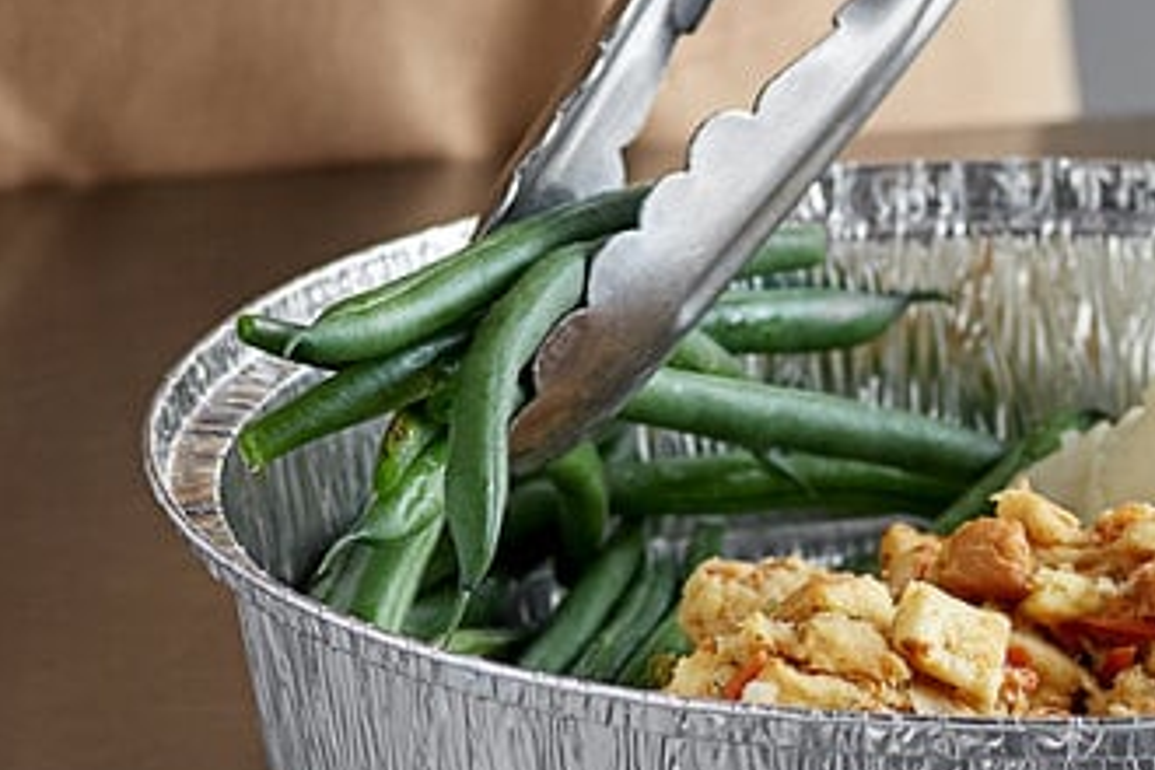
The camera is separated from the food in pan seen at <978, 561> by 78.3 centimeters.
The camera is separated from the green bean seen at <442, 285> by 77.8 centimeters.
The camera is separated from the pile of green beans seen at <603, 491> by 84.1 centimeters.
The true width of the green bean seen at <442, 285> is 0.8 centimeters.
